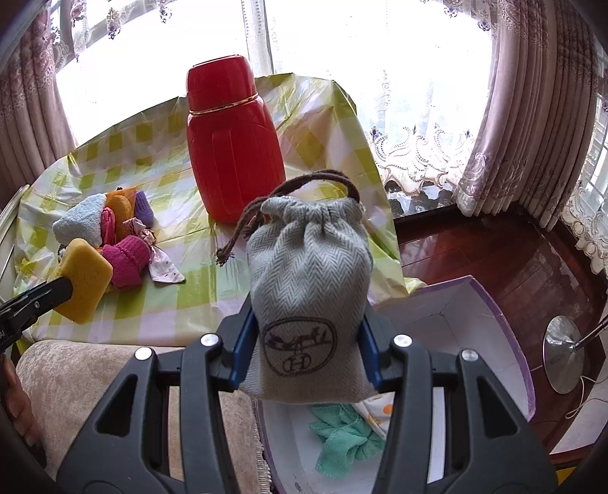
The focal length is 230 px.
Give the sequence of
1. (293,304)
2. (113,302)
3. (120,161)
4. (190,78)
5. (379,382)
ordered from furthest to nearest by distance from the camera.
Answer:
(120,161) > (113,302) > (190,78) > (293,304) > (379,382)

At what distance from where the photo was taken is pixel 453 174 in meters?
1.089

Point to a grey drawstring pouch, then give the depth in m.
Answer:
[310,288], 0.088 m

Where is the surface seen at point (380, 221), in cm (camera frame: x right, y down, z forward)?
(9.7, -2.2, 30.4)

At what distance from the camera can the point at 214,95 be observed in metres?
0.223

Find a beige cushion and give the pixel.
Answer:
(95, 380)

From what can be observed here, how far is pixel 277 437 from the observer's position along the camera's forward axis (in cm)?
18.9

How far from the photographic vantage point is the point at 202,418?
0.042m

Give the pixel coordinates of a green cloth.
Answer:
(344, 440)

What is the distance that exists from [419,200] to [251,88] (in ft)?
3.881

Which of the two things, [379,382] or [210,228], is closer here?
[379,382]

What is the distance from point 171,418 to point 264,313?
0.142 m

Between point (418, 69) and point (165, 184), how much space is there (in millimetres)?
927

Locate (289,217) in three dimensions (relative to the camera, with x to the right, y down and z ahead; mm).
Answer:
(-8, -9, 105)

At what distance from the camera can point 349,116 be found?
32.7 cm

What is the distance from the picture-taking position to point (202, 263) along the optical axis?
0.289 meters

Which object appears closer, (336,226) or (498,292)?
(336,226)

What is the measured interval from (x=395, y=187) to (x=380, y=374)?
1.220 metres

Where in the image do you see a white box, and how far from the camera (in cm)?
(490, 311), 23.9 cm

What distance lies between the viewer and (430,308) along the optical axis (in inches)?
12.48

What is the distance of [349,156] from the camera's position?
32.0 cm
